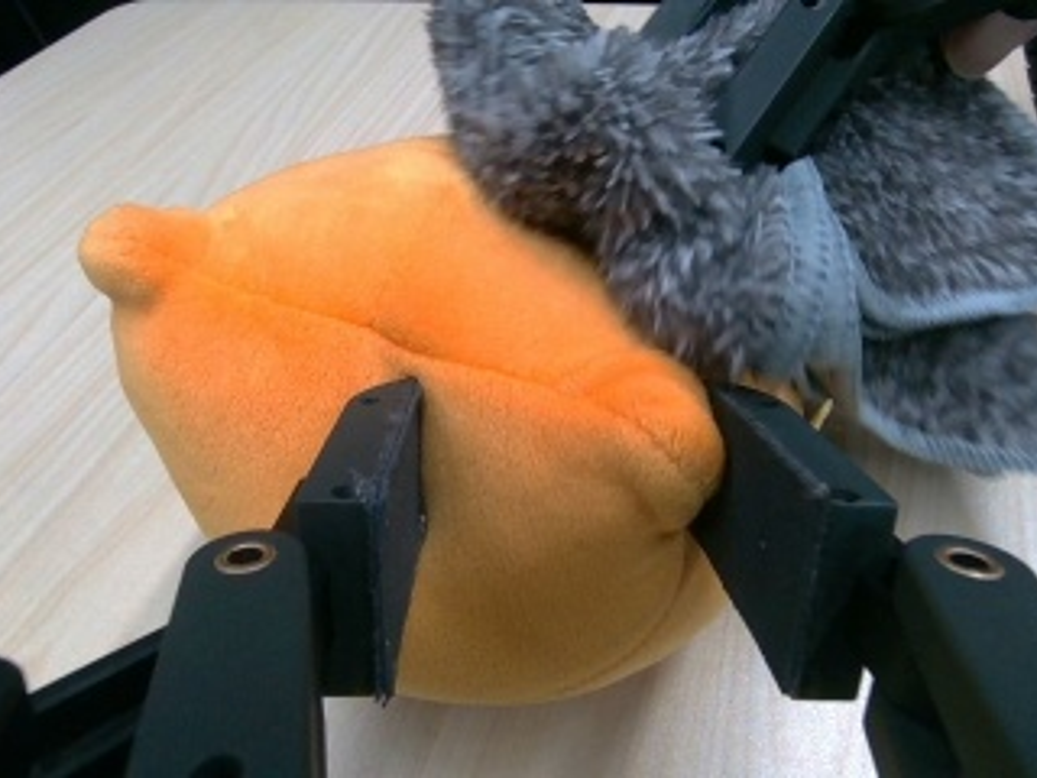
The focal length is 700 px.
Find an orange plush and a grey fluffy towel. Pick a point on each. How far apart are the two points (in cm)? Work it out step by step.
Orange plush: at (348, 283), depth ≈ 11.0 cm
Grey fluffy towel: at (860, 267), depth ≈ 12.2 cm
Gap across the image ≈ 8.7 cm
Depth gap = 12.2 - 11.0 = 1.2 cm
Straight-line distance = sqrt(gap across the image^2 + depth gap^2) = sqrt(8.7^2 + 1.2^2) = 8.8 cm
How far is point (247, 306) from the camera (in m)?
0.103
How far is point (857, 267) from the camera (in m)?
0.121
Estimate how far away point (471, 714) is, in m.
0.164
